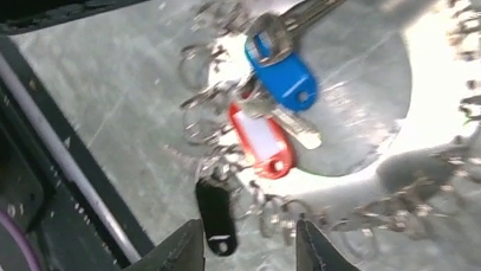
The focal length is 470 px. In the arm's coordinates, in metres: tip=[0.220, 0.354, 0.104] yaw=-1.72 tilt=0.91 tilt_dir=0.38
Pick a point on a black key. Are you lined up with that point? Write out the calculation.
Black key: at (214, 201)
Going straight down, the gripper lands at: (358, 191)
Gap right in the picture ≈ -0.088 m
Gap up in the picture ≈ -0.014 m
Picture right, in the arm's axes = (cos(yaw), sin(yaw)) = (cos(-1.72), sin(-1.72)) = (-0.149, -0.989)
Picture up, in the arm's axes = (-sin(yaw), cos(yaw)) = (0.989, -0.149)
Move = gap right × picture right + gap up × picture up = -0.088 × (-0.149, -0.989) + (-0.014) × (0.989, -0.149) = (-0.001, 0.089) m
Target = tip + move = (0.220, 0.354) + (-0.001, 0.089) = (0.219, 0.443) m
Distance to move = √((-0.001)² + 0.089²) = 0.089 m
Lined up (within 0.02 m)? 0.089 ≥ 0.02, so no
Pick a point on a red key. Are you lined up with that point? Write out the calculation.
Red key: at (261, 136)
Going straight down, the gripper lands at: (358, 191)
Gap right in the picture ≈ -0.051 m
Gap up in the picture ≈ 0.026 m
Picture right, in the arm's axes = (cos(yaw), sin(yaw)) = (cos(-1.72), sin(-1.72)) = (-0.149, -0.989)
Picture up, in the arm's axes = (-sin(yaw), cos(yaw)) = (0.989, -0.149)
Move = gap right × picture right + gap up × picture up = -0.051 × (-0.149, -0.989) + 0.026 × (0.989, -0.149) = (0.033, 0.047) m
Target = tip + move = (0.220, 0.354) + (0.033, 0.047) = (0.253, 0.401) m
Distance to move = √(0.033² + 0.047²) = 0.057 m
Lined up (within 0.02 m)? 0.057 ≥ 0.02, so no
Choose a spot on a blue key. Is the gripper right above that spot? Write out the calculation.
Blue key: at (291, 83)
Going straight down, the gripper lands at: (358, 191)
Gap right in the picture ≈ -0.034 m
Gap up in the picture ≈ 0.052 m
Picture right, in the arm's axes = (cos(yaw), sin(yaw)) = (cos(-1.72), sin(-1.72)) = (-0.149, -0.989)
Picture up, in the arm's axes = (-sin(yaw), cos(yaw)) = (0.989, -0.149)
Move = gap right × picture right + gap up × picture up = -0.034 × (-0.149, -0.989) + 0.052 × (0.989, -0.149) = (0.056, 0.026) m
Target = tip + move = (0.220, 0.354) + (0.056, 0.026) = (0.276, 0.380) m
Distance to move = √(0.056² + 0.026²) = 0.062 m
Lined up (within 0.02 m)? 0.062 ≥ 0.02, so no
